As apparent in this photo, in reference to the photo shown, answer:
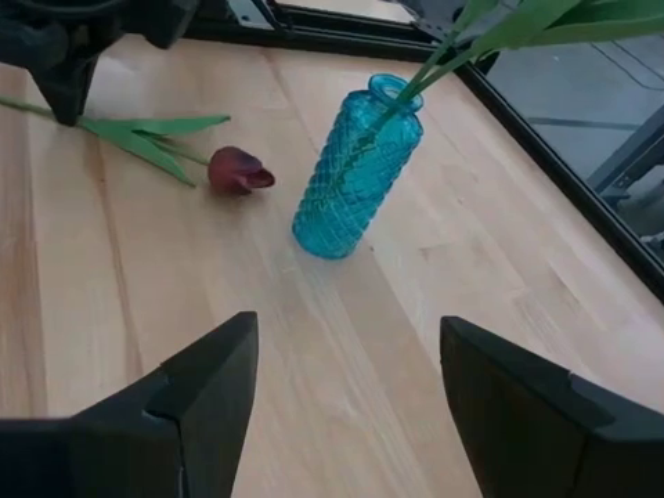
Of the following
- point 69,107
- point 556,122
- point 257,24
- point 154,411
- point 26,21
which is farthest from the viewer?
point 556,122

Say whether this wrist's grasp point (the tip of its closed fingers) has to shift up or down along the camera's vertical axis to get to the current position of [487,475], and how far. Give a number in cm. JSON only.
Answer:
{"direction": "down", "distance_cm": 2.3}

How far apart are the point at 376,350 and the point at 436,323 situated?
6.1 cm

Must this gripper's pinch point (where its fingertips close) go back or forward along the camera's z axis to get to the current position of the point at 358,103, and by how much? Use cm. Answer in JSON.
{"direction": "forward", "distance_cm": 16.4}

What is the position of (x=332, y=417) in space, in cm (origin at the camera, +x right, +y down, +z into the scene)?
(0.0, 10.1, 26.7)

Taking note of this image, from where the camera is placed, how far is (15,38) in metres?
0.224

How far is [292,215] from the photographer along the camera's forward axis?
1.184 ft

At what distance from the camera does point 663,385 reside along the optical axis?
38.8cm

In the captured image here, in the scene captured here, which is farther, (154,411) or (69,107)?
(69,107)

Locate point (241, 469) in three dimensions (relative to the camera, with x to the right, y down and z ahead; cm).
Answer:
(-4.8, 11.6, 23.1)

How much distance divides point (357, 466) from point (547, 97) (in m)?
3.403

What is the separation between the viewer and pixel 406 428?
0.280 metres

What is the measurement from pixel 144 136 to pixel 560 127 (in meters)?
3.046

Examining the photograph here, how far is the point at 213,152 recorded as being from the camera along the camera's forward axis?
0.375 m

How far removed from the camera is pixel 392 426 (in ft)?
0.909

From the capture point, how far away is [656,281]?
18.55 inches

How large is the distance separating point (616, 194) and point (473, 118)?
232.0 cm

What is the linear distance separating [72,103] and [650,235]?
268.8cm

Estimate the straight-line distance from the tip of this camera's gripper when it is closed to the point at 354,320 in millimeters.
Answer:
211

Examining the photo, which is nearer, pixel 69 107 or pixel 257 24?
pixel 69 107

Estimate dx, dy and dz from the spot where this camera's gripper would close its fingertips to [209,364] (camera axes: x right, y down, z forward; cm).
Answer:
(-2.6, 0.0, -3.5)

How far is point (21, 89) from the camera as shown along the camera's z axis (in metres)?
0.343

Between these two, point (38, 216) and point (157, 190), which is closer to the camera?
point (38, 216)

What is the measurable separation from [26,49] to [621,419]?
29.1 cm

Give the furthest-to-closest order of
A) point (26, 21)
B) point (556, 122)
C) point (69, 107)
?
1. point (556, 122)
2. point (69, 107)
3. point (26, 21)

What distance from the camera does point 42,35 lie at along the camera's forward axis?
9.29 inches

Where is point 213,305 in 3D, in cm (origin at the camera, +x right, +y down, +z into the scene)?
(-7.7, 3.6, 28.6)
